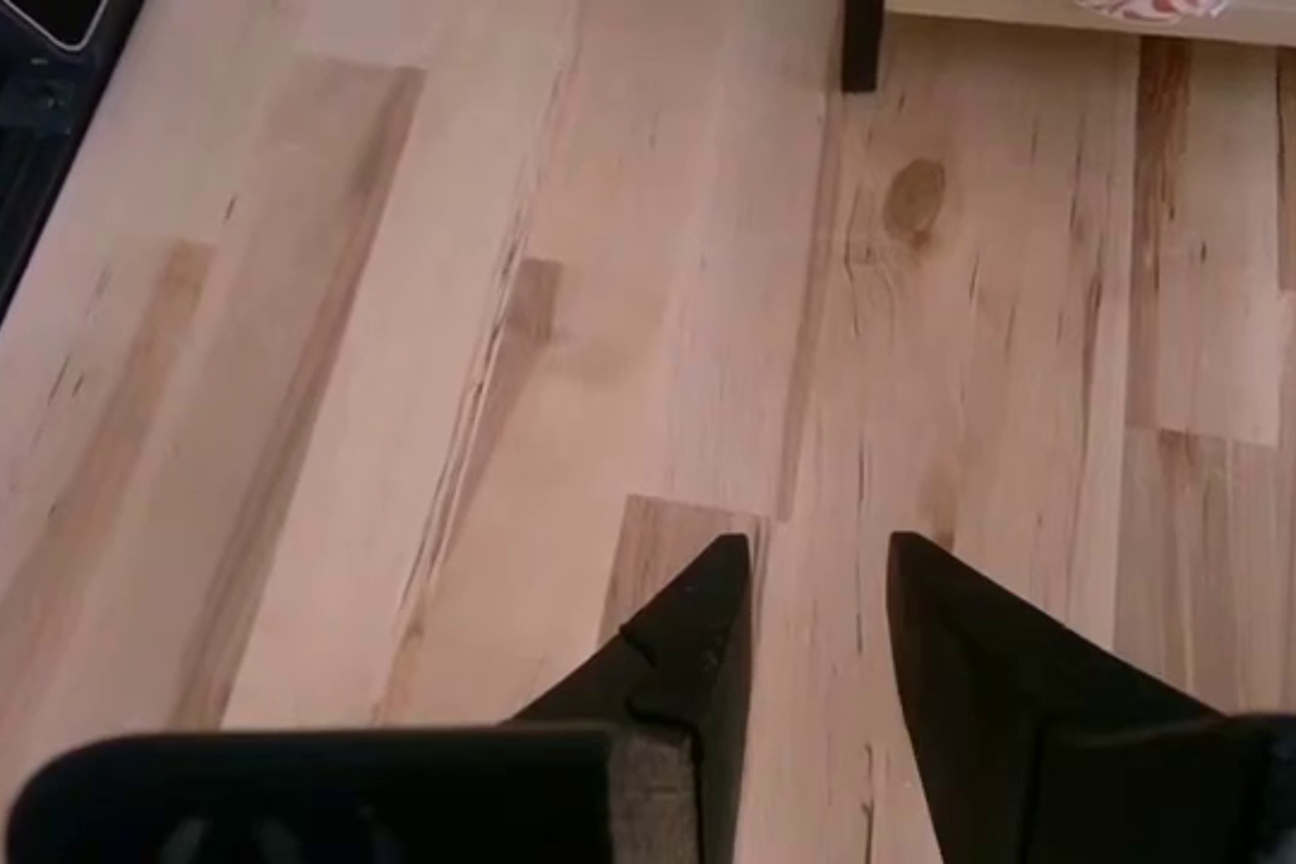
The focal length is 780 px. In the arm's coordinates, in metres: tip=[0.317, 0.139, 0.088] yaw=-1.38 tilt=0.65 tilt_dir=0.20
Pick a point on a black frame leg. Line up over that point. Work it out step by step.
Black frame leg: pixel (865, 68)
Going straight down, the gripper lands at: (796, 615)
Gap right in the image ≈ 0.023 m
Gap up in the image ≈ 0.165 m
Image right, in the arm's axes = (cos(yaw), sin(yaw)) = (cos(-1.38), sin(-1.38)) = (0.190, -0.982)
Image up, in the arm's axes = (-sin(yaw), cos(yaw)) = (0.982, 0.190)
Move = gap right * image right + gap up * image up = 0.023 * (0.190, -0.982) + 0.165 * (0.982, 0.190) = (0.166, 0.009) m
Goal = tip + move = (0.317, 0.139) + (0.166, 0.009) = (0.483, 0.148) m
Distance to move = sqrt(0.166^2 + 0.009^2) = 0.166 m
Already lined up (within 0.02 m)? 0.166 >= 0.02, so no
